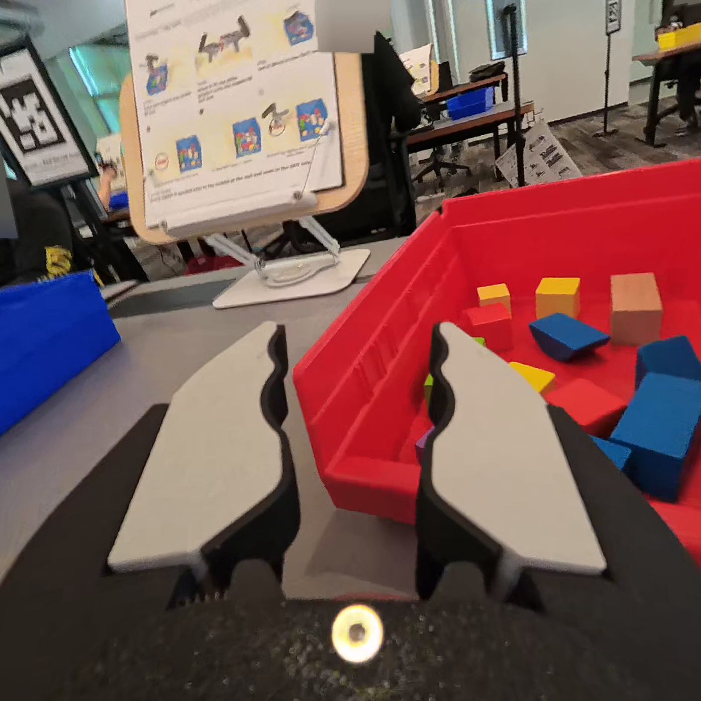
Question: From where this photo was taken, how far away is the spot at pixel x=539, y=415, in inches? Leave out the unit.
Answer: 3.4

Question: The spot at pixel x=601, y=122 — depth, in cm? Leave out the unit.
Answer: 493.8

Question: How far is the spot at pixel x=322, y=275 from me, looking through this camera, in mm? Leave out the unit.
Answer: 603

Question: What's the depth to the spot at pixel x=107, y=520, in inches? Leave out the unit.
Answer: 2.6

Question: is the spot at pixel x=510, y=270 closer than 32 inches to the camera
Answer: yes

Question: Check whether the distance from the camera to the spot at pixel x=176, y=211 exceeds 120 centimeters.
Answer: no

